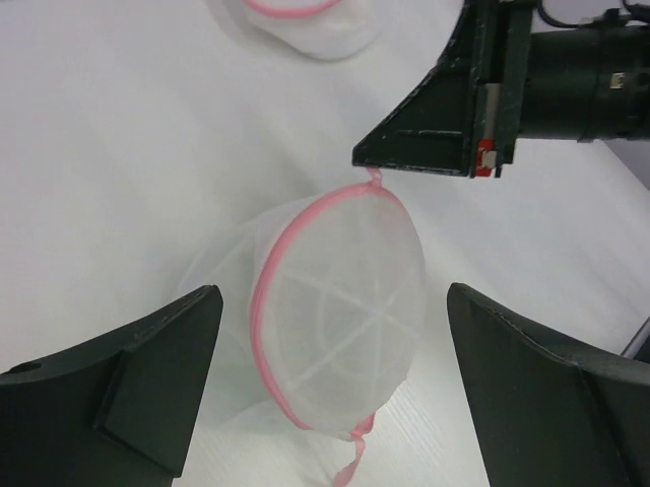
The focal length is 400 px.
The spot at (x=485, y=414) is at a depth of 11 cm.
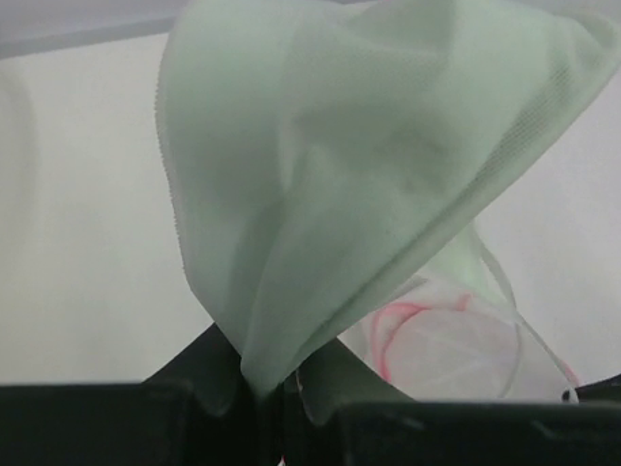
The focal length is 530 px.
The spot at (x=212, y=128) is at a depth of 9 cm.
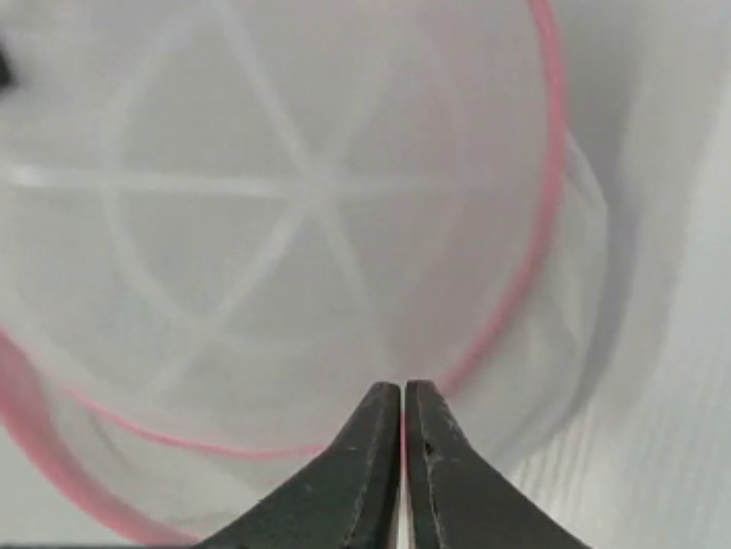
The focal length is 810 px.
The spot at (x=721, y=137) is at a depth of 25 cm.
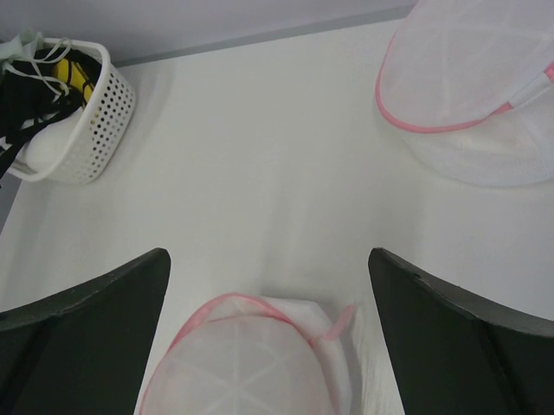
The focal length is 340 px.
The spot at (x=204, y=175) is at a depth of 47 cm.
